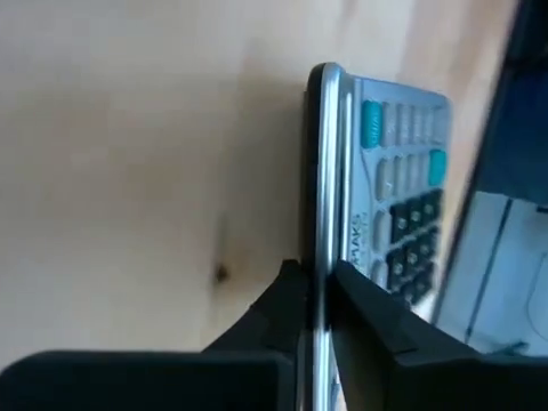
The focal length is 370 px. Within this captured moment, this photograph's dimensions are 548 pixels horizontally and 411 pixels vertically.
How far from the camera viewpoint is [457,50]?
211 millimetres

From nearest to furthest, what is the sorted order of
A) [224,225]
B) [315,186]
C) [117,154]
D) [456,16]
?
[315,186], [117,154], [224,225], [456,16]

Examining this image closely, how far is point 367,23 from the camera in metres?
0.167

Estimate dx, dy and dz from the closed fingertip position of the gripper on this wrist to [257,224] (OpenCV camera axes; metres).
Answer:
(-0.018, -0.012, 0.053)

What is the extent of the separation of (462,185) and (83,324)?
0.244 m

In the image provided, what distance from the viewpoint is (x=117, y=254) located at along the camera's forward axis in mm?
130

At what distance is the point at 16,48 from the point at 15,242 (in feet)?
0.182

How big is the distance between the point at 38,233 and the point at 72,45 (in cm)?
5.7

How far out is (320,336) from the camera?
9.1cm

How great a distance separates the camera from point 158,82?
122 mm

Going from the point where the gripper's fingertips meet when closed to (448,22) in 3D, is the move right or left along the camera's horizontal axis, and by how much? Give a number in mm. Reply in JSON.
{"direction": "right", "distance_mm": 84}

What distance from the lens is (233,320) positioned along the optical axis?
0.556ft

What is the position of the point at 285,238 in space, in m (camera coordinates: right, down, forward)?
(0.006, 0.015, 0.174)

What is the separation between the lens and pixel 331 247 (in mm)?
93

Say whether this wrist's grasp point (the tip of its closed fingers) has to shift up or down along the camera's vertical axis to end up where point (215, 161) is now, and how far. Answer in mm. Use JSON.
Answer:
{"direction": "up", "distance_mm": 37}

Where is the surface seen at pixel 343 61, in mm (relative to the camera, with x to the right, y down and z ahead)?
(31, -64, 165)

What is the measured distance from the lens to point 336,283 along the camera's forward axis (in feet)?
0.279

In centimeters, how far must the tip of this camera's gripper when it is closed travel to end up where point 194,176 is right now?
5.9

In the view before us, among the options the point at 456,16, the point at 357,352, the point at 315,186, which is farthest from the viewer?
the point at 456,16

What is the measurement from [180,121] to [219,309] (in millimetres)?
83

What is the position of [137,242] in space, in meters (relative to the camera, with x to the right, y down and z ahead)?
(-0.049, 0.013, 0.133)

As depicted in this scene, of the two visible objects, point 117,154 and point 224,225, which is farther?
point 224,225

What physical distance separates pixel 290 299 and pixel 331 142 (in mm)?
41

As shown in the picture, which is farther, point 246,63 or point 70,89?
point 246,63

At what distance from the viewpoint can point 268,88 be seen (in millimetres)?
147

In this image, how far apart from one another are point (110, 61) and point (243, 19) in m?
0.050

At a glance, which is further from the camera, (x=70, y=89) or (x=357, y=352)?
(x=70, y=89)
